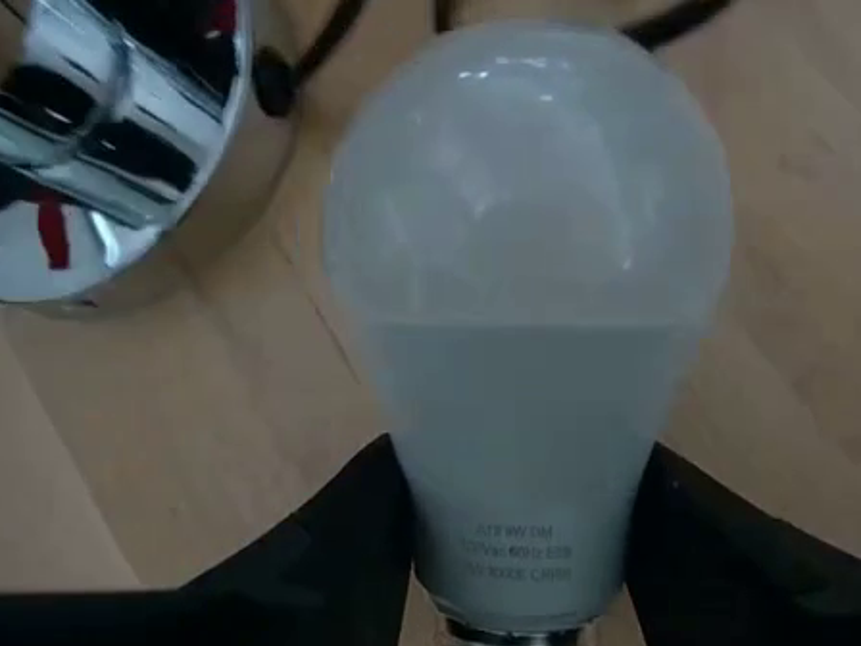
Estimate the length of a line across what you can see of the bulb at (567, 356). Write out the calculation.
True span ≈ 4.3 cm
Edge pixels: (360, 356), (690, 356)
Span in the image = 690 - 360 = 330 px
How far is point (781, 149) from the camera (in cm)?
12.4
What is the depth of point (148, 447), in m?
0.141
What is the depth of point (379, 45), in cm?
14.2
